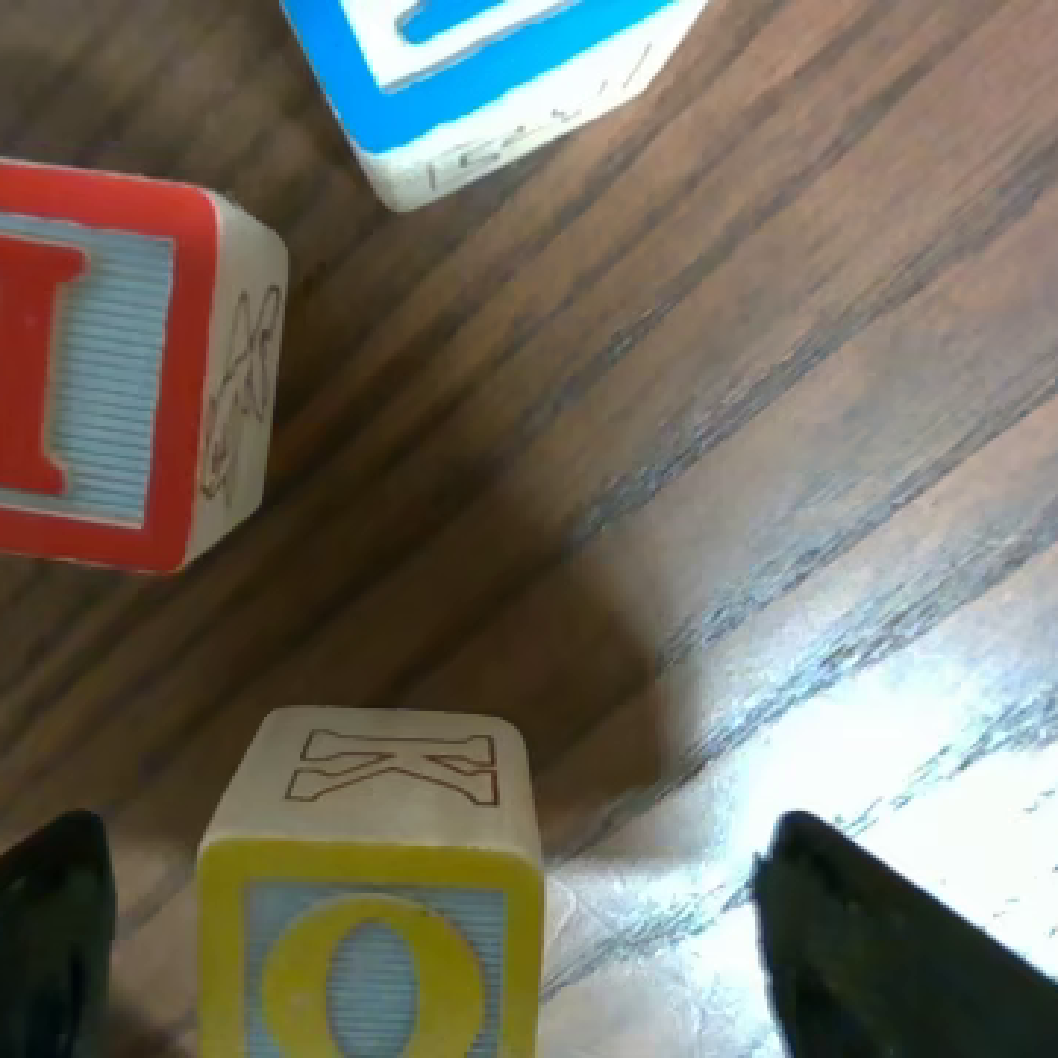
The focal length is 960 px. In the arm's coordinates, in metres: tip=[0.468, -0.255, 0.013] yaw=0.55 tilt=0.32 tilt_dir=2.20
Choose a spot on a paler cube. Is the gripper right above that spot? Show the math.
Paler cube: at (462, 77)
Where the gripper would land: (418, 868)
Gap right in the image ≈ 0.004 m
Gap up in the image ≈ 0.069 m
Image right, in the arm's axes = (cos(yaw), sin(yaw)) = (cos(0.55), sin(0.55)) = (0.853, 0.523)
Image up, in the arm's axes = (-sin(yaw), cos(yaw)) = (-0.523, 0.853)
Move = gap right × image right + gap up × image up = 0.004 × (0.853, 0.523) + 0.069 × (-0.523, 0.853) = (-0.033, 0.061) m
Target = tip + move = (0.468, -0.255) + (-0.033, 0.061) = (0.435, -0.194) m
Distance to move = √((-0.033)² + 0.061²) = 0.069 m
Lined up (within 0.02 m)? 0.069 ≥ 0.02, so no
